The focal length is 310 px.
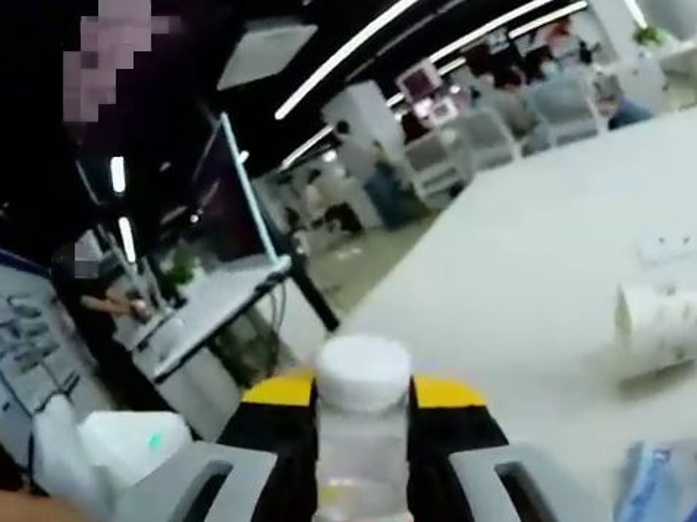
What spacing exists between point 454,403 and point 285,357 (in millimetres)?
1994

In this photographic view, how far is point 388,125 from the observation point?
470.1cm

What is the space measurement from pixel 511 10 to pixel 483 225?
5.78 metres

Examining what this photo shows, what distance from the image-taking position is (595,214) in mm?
349

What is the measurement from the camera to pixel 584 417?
0.16 m

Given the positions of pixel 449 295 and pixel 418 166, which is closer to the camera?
pixel 449 295

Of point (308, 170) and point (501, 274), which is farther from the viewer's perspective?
point (308, 170)

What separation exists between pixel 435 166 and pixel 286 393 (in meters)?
2.85

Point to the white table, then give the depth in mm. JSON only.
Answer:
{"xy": [536, 277], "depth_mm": 332}

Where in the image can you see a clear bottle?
[361,468]

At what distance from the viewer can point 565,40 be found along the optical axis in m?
3.18

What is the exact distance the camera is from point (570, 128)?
4.639 feet

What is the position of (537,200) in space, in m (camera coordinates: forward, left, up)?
(0.508, -0.361, 0.111)

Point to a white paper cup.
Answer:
(668,321)

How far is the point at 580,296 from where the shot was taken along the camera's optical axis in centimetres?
25.7

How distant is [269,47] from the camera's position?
254.9 cm

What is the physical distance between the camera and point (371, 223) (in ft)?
14.75

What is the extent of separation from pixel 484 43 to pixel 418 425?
3513mm

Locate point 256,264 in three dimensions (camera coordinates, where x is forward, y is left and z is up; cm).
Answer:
(50.1, 15.3, -0.7)

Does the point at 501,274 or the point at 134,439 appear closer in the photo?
the point at 134,439

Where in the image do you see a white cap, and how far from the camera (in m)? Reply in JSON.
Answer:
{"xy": [363, 374], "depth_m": 0.097}
